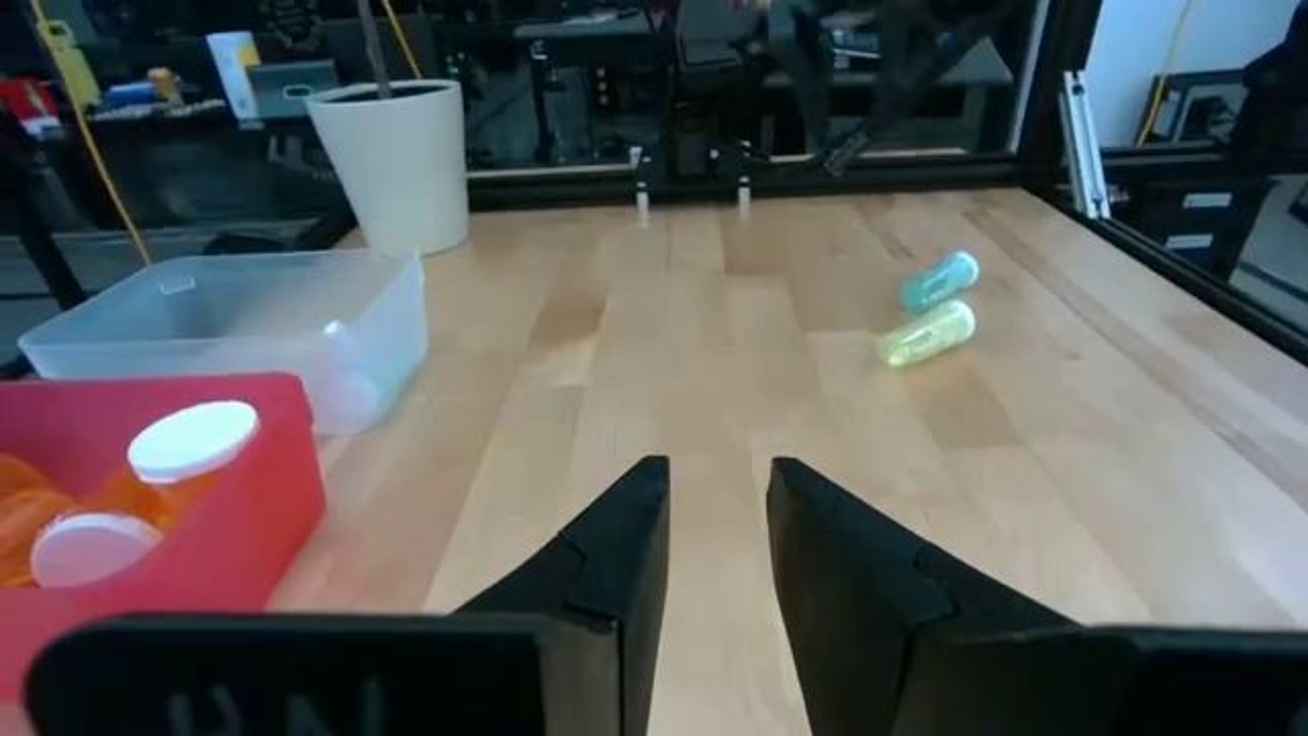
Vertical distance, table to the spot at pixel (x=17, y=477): 0.035 m.
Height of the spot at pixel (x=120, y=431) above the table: 0.039 m.
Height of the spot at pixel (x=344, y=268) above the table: 0.052 m.
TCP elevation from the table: 0.131 m.
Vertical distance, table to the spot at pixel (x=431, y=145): 0.093 m.
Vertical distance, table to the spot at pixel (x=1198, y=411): 0.000 m.
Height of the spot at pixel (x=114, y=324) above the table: 0.050 m.
